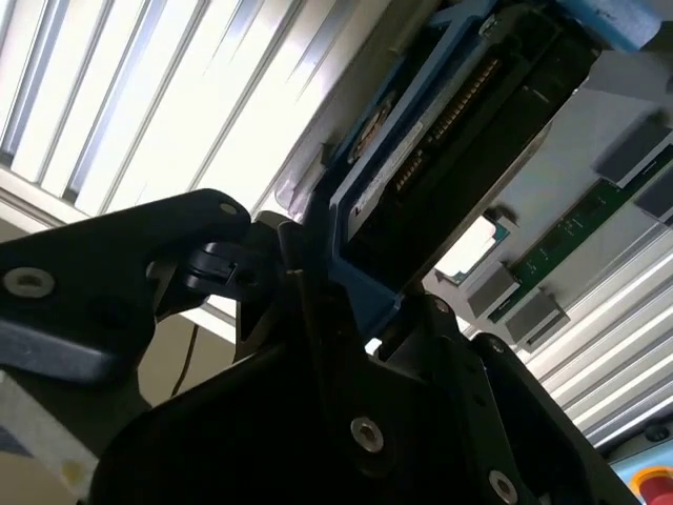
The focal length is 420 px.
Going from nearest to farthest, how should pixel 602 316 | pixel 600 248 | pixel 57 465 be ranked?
pixel 57 465, pixel 600 248, pixel 602 316

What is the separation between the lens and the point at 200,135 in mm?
242

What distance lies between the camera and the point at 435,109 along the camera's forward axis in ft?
0.39

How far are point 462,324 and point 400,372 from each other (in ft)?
0.74

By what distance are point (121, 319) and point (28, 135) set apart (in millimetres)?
242

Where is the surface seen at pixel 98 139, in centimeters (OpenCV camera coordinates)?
(-14.1, -6.7, 24.4)

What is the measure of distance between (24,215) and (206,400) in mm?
272

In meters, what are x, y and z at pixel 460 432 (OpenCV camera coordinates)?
(0.023, 0.033, 0.076)

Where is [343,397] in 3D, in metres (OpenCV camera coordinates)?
(0.001, 0.024, 0.069)

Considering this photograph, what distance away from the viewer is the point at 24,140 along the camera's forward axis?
24.6cm

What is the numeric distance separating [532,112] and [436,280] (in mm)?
169

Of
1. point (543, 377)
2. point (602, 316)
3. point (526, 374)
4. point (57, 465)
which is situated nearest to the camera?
point (57, 465)

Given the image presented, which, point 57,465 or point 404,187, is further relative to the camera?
point 404,187

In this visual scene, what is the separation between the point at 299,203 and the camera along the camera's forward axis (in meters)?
0.25

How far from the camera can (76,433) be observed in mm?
57

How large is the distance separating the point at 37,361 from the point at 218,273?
51 mm

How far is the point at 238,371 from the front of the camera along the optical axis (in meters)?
0.07

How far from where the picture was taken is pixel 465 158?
4.57 inches

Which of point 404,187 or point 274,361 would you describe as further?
point 404,187

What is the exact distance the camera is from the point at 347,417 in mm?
66

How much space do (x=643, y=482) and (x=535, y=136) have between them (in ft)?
1.18

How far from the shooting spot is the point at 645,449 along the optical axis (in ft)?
1.08

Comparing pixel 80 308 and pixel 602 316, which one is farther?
pixel 602 316
